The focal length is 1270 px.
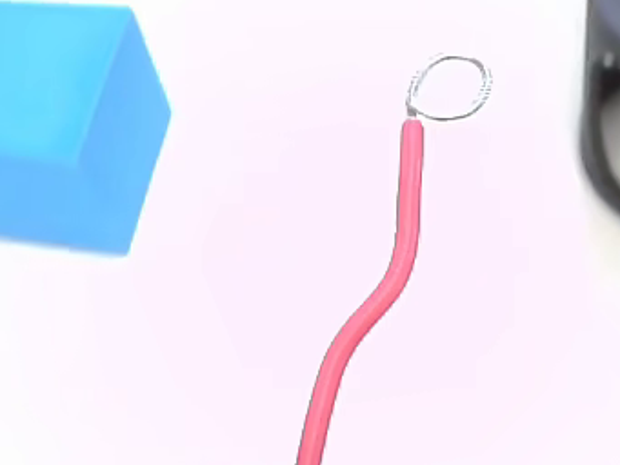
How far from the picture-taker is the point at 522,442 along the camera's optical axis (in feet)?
0.993

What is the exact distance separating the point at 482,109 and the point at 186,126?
0.085m

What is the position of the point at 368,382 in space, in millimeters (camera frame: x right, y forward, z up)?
(15, 317, -38)

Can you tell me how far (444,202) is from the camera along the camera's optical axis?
338 millimetres

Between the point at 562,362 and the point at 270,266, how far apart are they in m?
0.082

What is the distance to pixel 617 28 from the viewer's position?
0.916ft

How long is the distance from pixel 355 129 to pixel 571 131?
0.199 feet

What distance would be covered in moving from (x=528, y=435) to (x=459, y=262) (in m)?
0.051

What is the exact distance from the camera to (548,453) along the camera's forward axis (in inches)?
11.83

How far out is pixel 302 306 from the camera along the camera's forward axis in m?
0.330

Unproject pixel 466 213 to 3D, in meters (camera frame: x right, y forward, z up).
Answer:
(0.042, 0.336, 0.005)

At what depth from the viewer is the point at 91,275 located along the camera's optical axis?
0.345m

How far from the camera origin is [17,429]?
326 millimetres

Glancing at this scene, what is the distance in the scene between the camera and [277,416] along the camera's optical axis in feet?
1.037
